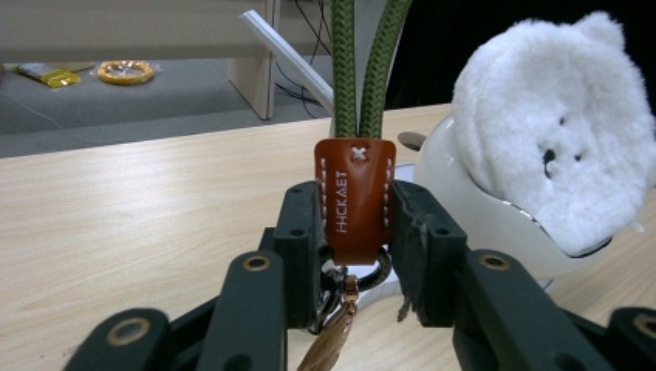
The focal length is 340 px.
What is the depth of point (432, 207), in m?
0.088
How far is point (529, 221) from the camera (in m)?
0.183
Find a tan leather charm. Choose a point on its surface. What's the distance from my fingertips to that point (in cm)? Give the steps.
Where the fingertips would meet: pixel (356, 207), depth ≈ 11.4 cm
Tan leather charm: pixel (353, 159), depth ≈ 9.9 cm
Forward = object depth - fingertip depth = 9.9 - 11.4 = -1.5 cm
Right of the fingertips ≈ -0.2 cm
Down from the fingertips ≈ -1.5 cm
Straight-line distance = √(forward² + right² + down²) = √((-1.5)² + (-0.2)² + (-1.5)²) = 2.1 cm
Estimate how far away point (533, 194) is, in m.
0.190
